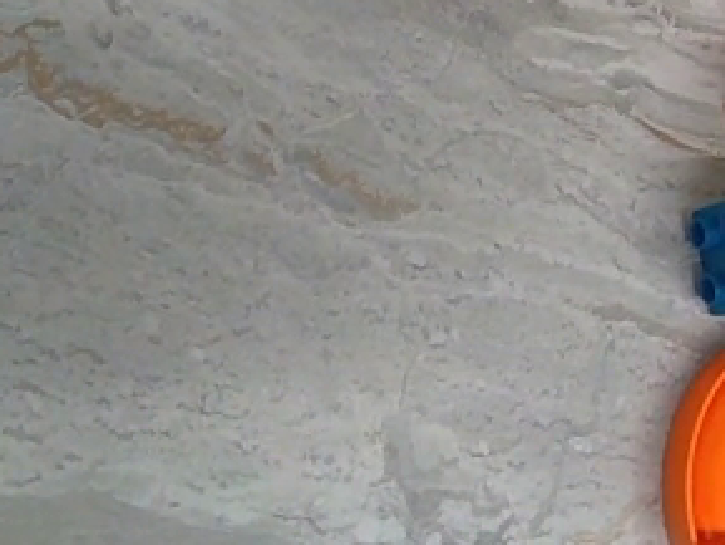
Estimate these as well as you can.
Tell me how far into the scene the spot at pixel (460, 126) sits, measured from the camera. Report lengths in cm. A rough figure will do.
27 cm.
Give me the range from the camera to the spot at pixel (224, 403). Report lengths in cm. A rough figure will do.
25 cm.
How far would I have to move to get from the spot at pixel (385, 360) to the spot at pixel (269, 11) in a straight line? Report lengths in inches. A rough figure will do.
4 in.
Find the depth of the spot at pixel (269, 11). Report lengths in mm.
262 mm.
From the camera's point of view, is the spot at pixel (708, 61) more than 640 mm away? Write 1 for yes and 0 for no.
0
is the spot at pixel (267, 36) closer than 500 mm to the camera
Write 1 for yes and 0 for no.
1
